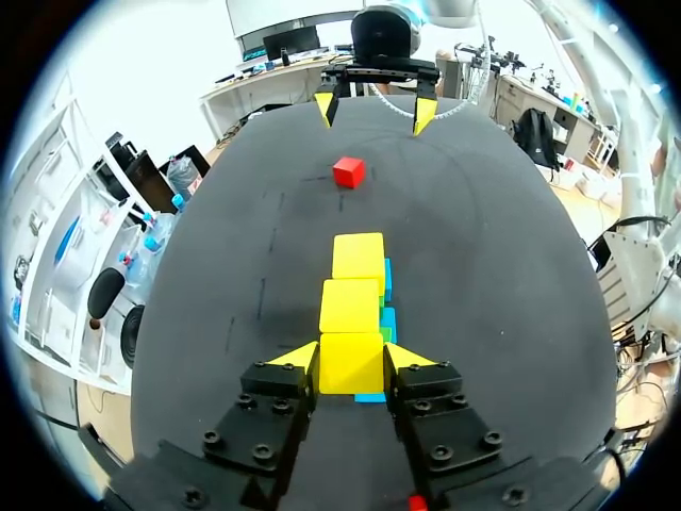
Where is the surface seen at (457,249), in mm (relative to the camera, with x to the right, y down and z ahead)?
(118, -12, 229)

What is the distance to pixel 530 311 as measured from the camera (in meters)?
0.179

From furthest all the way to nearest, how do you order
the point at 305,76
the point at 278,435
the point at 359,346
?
the point at 305,76, the point at 359,346, the point at 278,435

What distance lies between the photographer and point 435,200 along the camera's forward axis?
27.0 centimetres

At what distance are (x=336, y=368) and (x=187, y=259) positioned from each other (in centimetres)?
28.8

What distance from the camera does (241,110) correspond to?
240.6 centimetres

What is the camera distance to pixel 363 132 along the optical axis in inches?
15.07

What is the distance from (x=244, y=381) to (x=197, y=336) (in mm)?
192

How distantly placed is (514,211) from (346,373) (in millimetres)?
306

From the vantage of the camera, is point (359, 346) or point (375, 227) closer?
point (359, 346)

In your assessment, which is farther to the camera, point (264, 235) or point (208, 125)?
point (208, 125)

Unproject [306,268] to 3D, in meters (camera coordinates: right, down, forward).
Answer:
(-0.047, 0.009, 0.235)

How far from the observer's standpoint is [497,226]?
0.787 ft

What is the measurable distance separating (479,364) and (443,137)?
0.387 m

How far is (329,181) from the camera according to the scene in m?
0.308

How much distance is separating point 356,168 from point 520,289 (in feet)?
0.816

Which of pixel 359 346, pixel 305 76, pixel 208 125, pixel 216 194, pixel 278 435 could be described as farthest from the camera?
pixel 305 76

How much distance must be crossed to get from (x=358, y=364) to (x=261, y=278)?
0.173 m

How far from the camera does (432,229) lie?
0.246 meters

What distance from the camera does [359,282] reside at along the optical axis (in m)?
0.121

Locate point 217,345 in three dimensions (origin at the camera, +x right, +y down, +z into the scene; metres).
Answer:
(-0.142, 0.091, 0.196)

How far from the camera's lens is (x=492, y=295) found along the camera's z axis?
7.71 inches

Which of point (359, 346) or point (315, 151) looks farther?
point (315, 151)
